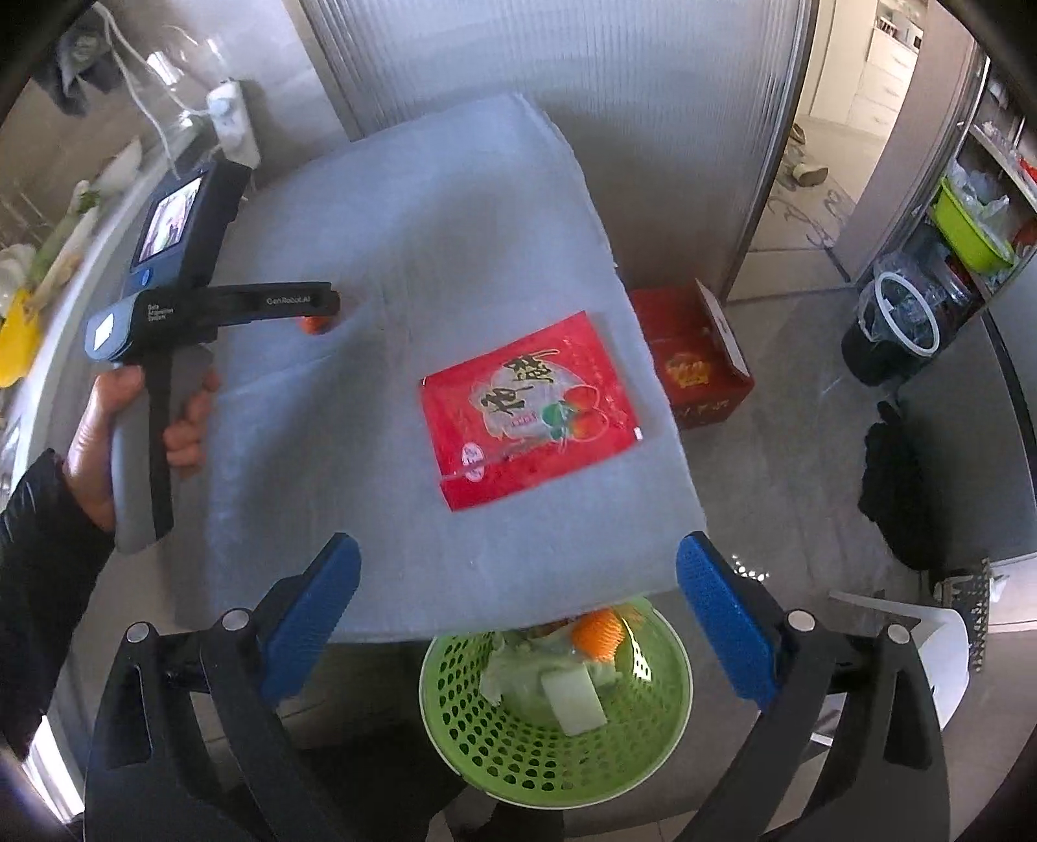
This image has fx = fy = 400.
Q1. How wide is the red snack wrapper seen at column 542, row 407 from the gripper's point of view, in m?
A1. ~0.116 metres

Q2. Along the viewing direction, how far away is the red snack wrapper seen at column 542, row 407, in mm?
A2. ~228 millimetres

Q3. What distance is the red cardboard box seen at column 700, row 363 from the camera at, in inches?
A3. ~30.7 inches

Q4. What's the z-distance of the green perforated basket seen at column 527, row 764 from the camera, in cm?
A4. ~34.0 centimetres

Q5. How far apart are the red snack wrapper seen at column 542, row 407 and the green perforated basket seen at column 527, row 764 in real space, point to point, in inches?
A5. ~16.4 inches

